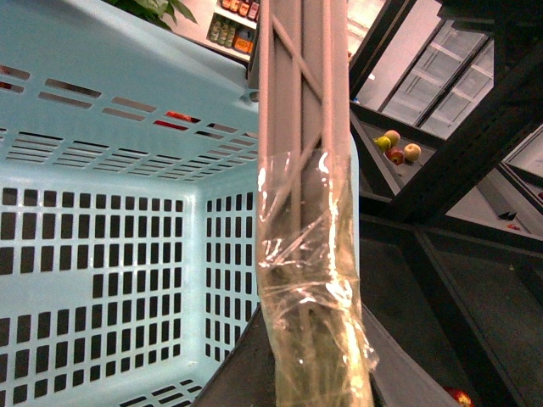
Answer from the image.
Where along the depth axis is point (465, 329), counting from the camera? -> ~81.7 cm
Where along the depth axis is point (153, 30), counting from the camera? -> ~13.8 cm
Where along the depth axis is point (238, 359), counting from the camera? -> ~6.7 cm
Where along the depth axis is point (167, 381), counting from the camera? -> ~32.9 cm
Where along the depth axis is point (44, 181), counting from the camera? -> ~28.7 cm
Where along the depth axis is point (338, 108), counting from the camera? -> ~7.3 cm
